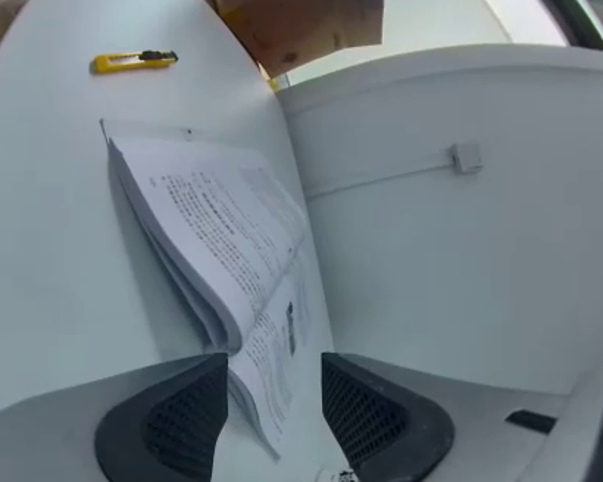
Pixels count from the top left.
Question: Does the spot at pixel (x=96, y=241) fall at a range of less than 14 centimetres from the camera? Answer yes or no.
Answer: Yes.

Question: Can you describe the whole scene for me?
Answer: A wide-angle view shows an open book with printed pages on a white surface, with two dark gripper fingers reaching in from the bottom. A yellow and black tool that looks like a box cutter lies near the book, and a brown cardboard item sits at the top. A plain pale wall with a small box and a thin cable or conduit runs along the right side.

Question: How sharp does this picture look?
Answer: Somewhat soft and slightly blurry

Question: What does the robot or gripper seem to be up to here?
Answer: Possibly handling an open book

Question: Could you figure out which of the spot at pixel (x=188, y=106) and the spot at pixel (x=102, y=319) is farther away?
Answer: It would be the spot at pixel (x=188, y=106).

